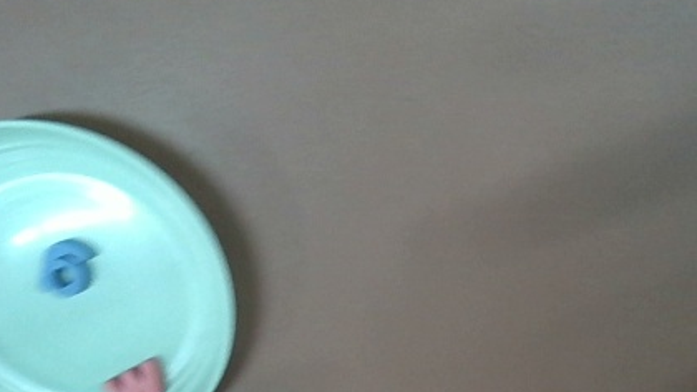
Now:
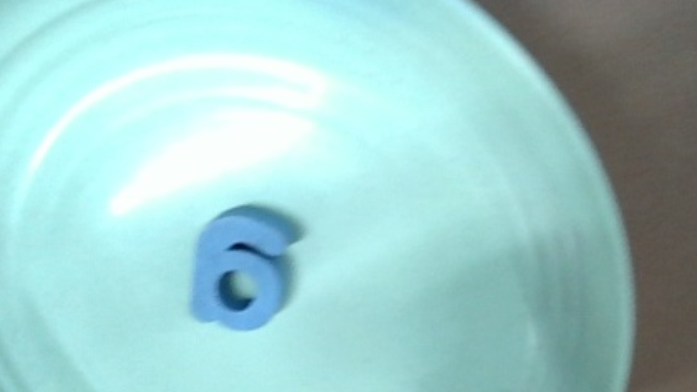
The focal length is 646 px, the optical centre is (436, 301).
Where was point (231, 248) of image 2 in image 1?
[59, 258]
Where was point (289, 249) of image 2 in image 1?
[89, 261]
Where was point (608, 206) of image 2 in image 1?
[214, 247]
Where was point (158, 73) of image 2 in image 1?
[30, 180]
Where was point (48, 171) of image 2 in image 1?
out of view
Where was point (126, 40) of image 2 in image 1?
[17, 166]
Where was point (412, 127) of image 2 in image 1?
[143, 210]
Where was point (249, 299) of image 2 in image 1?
[68, 283]
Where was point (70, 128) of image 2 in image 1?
out of view
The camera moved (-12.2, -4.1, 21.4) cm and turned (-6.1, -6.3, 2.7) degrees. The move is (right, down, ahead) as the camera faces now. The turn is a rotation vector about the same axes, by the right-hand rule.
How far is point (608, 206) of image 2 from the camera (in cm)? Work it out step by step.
Match in image 1: (214, 247)
Lens distortion: small
Corrected for the turn = (214, 247) rotated by (6.1, 6.3, -2.7) degrees = (285, 188)
Parallax in x = 285 - 608 = -323 px
Pixels from centre = 285 - 436 = -151 px
Depth = (focal length * move right - pixels from centre * move ahead) / parallax = (646 * (-12.2) - (-151) * 21.4) / (-323) = (-7881.2 - (-3231.4)) / (-323) = -4649.8 / (-323) = 14.4 cm
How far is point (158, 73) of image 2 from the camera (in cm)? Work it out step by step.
Match in image 1: (30, 180)
Lens distortion: small
Corrected for the turn = (30, 180) rotated by (6.1, 6.3, -2.7) degrees = (109, 134)
Parallax in y = 134 - 73 = 61 px
Pixels from centre = 134 - 301 = -167 px
Depth = (focal length * move down - pixels from centre * move ahead) / parallax = (646 * (-4.1) - (-167) * 21.4) / 61 = (-2648.6 - (-3573.8)) / 61 = 925.2 / 61 = 15.2 cm
